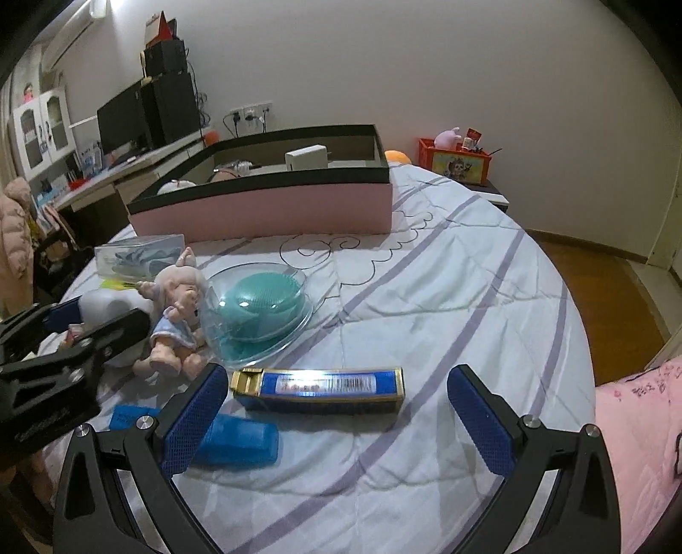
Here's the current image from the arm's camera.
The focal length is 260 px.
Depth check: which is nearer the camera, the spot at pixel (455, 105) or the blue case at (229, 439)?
blue case at (229, 439)
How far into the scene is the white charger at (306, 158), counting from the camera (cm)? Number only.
29.3
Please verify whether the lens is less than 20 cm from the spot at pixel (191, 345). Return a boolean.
True
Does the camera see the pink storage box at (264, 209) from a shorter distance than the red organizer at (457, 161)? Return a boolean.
True
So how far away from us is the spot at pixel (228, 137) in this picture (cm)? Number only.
118.8
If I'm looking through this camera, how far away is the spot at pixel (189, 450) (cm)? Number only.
6.8
